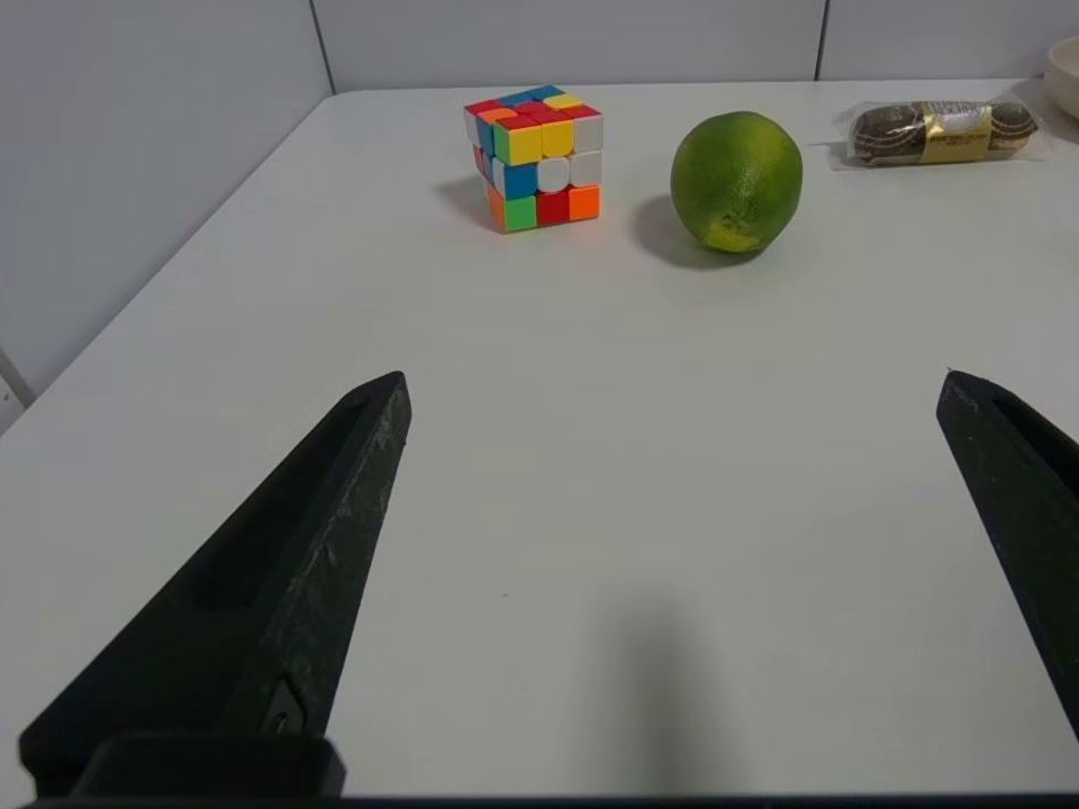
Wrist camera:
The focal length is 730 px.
d(the fruit near 736,172, the cube near 532,130)	4.3 inches
